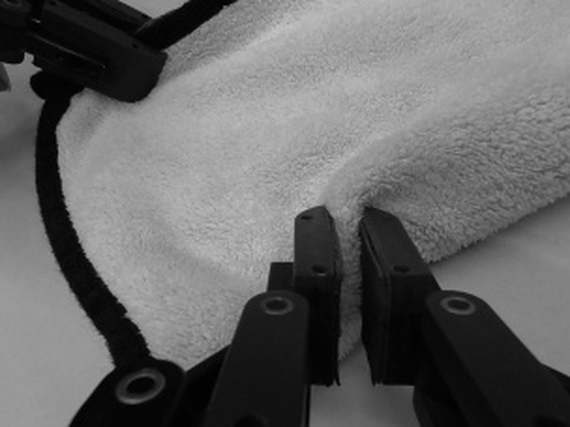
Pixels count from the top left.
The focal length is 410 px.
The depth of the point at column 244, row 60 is 147 mm.
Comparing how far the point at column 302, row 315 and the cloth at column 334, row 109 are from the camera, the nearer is the point at column 302, row 315.
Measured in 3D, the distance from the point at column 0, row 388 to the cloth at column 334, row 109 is 136 mm.
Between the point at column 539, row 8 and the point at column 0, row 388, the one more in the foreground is the point at column 539, row 8.
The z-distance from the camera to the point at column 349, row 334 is 90 mm.
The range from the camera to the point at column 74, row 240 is 133 mm.
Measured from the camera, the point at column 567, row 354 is 93 mm away.
